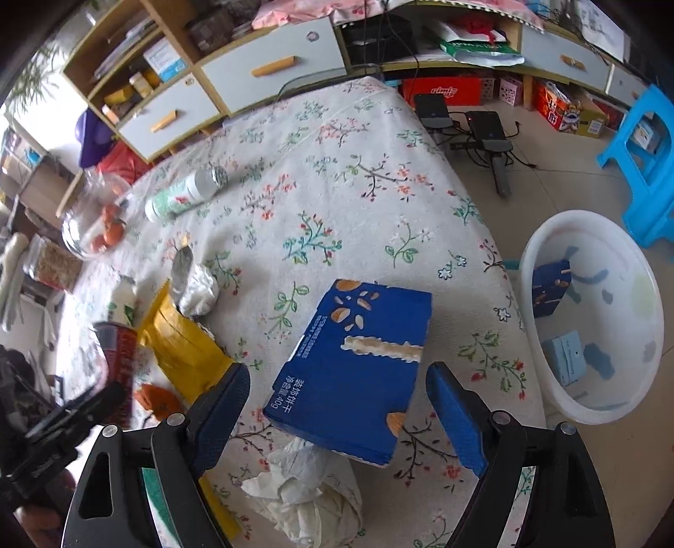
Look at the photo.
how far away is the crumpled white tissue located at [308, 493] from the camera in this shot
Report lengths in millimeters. ~96 millimeters
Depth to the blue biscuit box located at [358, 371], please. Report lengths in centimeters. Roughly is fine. ~11 centimeters
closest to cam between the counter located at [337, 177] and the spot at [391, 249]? the spot at [391, 249]
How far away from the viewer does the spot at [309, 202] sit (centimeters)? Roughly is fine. ~21 centimeters
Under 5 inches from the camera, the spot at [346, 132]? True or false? false
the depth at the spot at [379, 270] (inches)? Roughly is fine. ~7 inches
